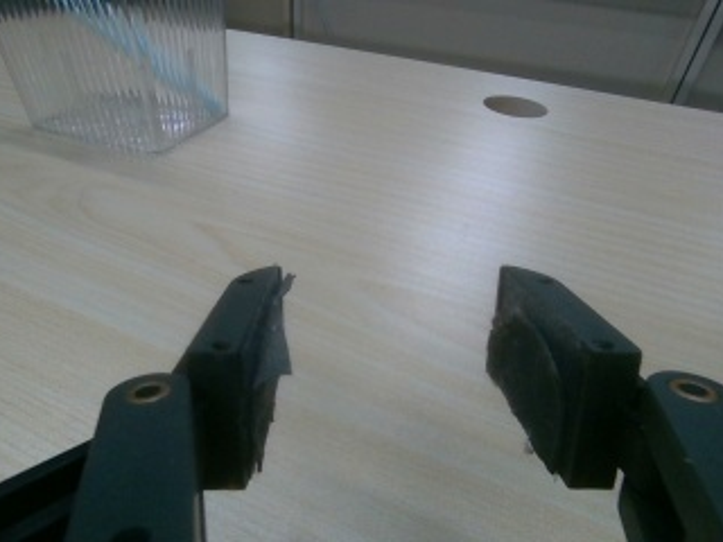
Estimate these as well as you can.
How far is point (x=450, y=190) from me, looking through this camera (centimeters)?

27.1 centimeters

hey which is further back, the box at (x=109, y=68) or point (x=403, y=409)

The box at (x=109, y=68)

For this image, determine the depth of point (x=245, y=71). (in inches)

16.1 inches

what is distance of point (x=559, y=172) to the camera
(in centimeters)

29.8 centimeters

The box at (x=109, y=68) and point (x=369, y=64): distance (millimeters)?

260 millimeters

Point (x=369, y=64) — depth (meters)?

0.451 meters

